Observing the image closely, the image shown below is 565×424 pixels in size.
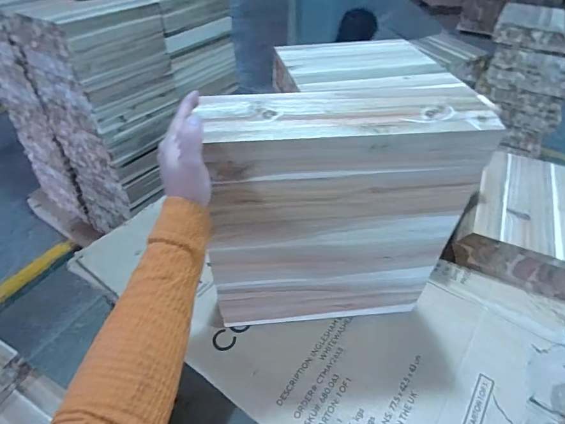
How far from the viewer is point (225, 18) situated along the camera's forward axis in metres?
1.520

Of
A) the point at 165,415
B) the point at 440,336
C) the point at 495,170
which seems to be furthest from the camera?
the point at 495,170

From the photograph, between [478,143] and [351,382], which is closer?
[478,143]

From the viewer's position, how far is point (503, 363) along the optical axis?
2.005ft

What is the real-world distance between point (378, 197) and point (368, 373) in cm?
32.2

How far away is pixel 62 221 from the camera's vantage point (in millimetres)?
1977

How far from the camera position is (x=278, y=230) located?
1.640 ft

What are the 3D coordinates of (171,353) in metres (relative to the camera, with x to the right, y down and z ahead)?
(-0.101, 0.129, 0.334)

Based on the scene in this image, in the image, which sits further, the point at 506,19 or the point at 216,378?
the point at 506,19

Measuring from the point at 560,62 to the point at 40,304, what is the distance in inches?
105.17

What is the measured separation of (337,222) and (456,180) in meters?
0.159

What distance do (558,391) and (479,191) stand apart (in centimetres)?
40.0

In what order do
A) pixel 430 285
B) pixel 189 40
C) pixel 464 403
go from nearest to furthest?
1. pixel 464 403
2. pixel 430 285
3. pixel 189 40

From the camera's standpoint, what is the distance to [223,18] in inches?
59.27

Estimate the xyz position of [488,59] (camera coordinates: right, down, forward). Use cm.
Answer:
(108.2, -79.8, 191.5)

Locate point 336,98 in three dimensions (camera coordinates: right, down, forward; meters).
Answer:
(0.066, -0.140, 0.451)

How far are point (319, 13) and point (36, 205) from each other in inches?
82.75

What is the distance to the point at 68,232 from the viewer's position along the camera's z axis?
6.324 ft

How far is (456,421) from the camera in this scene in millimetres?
551

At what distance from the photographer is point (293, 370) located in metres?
0.616

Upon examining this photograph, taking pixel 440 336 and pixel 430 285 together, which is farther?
pixel 430 285

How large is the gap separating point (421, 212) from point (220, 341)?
40.5cm

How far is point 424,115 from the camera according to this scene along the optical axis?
42.1 centimetres
